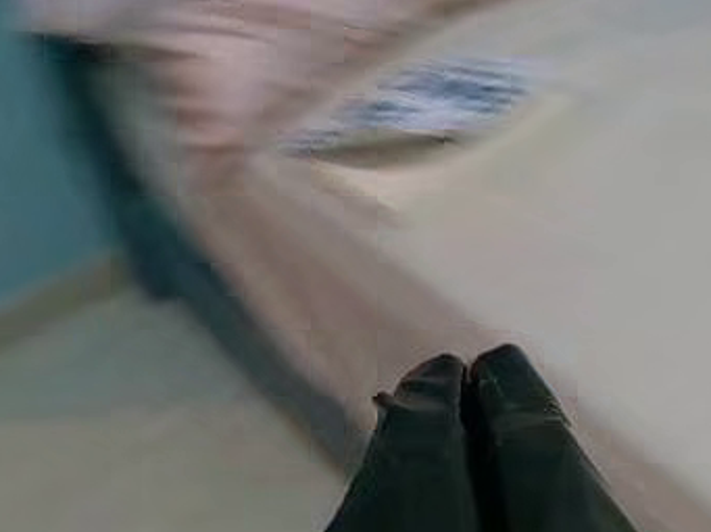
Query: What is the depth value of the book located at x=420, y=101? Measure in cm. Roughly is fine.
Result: It's roughly 76 cm from the lens.
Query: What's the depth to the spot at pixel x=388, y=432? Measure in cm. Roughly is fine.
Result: I'd say 8 cm.
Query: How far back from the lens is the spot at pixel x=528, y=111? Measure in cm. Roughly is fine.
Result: It's 72 cm away.
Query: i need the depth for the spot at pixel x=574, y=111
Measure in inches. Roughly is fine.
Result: About 28 in from the camera.
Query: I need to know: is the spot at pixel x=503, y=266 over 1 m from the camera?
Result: nope
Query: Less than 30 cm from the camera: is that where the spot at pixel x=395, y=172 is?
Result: nope
